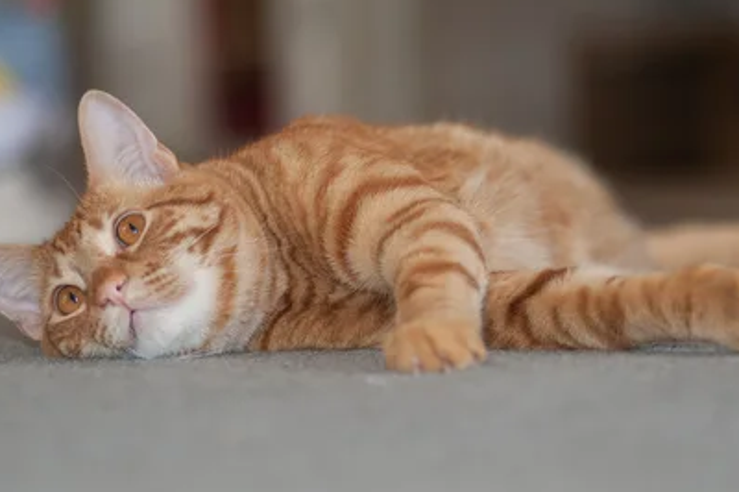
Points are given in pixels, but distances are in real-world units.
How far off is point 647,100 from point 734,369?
6.72m

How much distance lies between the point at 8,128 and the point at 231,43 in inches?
83.7

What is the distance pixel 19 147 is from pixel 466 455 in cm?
463

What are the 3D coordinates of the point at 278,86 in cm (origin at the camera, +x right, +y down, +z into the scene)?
(-49, -86, 684)

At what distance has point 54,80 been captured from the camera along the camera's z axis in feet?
17.9

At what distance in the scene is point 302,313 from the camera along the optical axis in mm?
1694

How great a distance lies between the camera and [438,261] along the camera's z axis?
1501 mm

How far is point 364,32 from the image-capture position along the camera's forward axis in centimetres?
692

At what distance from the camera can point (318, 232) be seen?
65.8 inches

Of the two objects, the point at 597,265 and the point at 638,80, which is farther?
the point at 638,80

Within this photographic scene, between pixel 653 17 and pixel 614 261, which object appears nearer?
pixel 614 261

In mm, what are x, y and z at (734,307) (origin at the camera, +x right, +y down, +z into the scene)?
(391, 66, 1363)

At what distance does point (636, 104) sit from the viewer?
25.2 ft

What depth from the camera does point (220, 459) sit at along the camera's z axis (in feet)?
3.12

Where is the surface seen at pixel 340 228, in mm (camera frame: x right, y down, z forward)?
(-37, -23, 1638)

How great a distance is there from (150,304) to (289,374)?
32cm

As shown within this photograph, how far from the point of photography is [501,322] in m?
1.57

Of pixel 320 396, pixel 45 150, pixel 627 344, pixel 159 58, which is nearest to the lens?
pixel 320 396

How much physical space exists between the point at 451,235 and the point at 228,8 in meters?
5.77

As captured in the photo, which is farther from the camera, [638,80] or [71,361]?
[638,80]

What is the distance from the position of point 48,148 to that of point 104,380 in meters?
4.18

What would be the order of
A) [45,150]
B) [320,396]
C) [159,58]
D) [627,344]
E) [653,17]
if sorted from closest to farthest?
[320,396]
[627,344]
[45,150]
[159,58]
[653,17]

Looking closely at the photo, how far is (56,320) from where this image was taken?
5.58 feet
